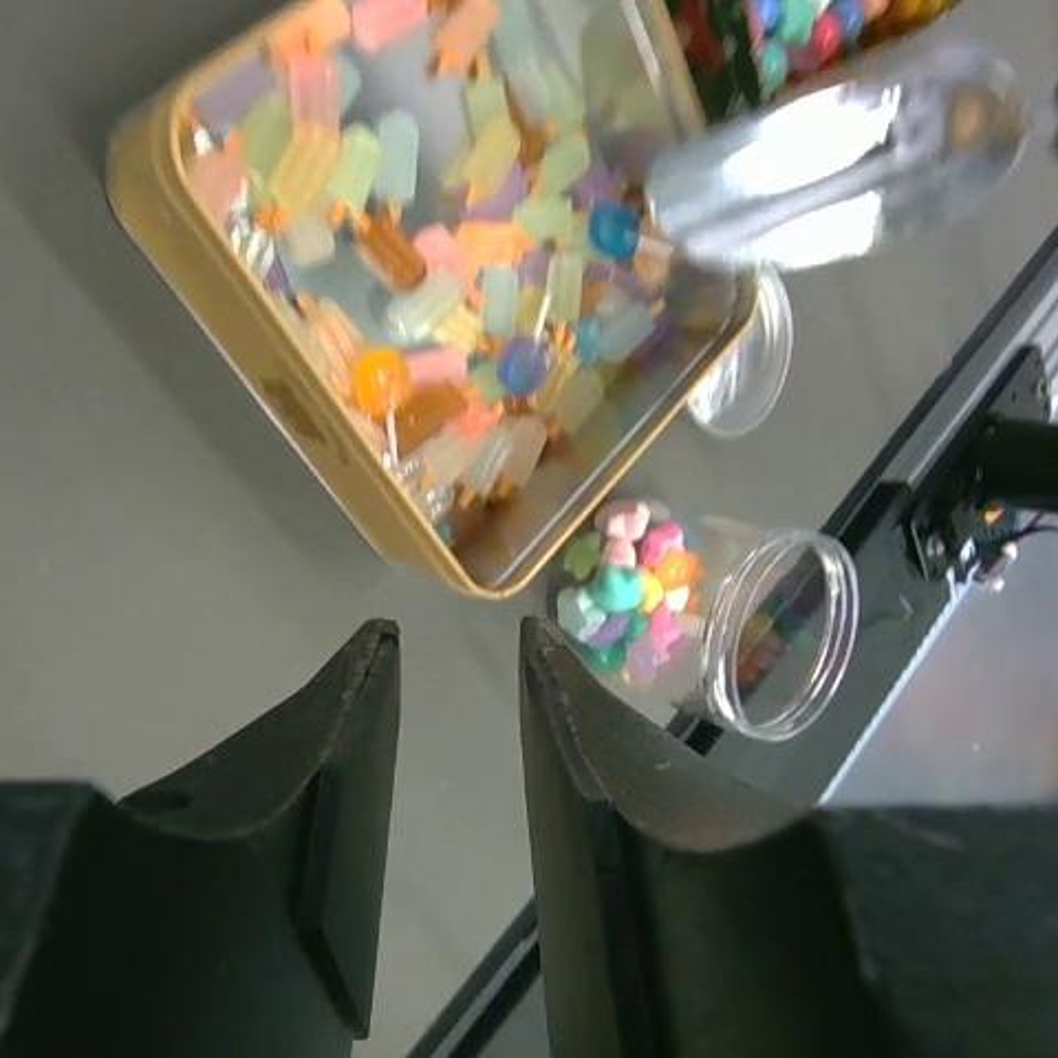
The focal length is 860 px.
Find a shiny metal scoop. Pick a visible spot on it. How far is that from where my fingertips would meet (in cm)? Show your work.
Where the fingertips would meet: at (457, 641), depth ≈ 14.9 cm
Shiny metal scoop: at (873, 159), depth ≈ 26.4 cm
Ahead = object depth - fingertip depth = 26.4 - 14.9 = 11.5 cm
Right of the fingertips ≈ 12.9 cm
Down from the fingertips ≈ -13.4 cm
Straight-line distance = √(ahead² + right² + down²) = √(11.5² + 12.9² + (-13.4)²) = 21.9 cm
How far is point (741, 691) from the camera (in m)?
0.35
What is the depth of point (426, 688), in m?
0.36
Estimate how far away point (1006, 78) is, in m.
0.24
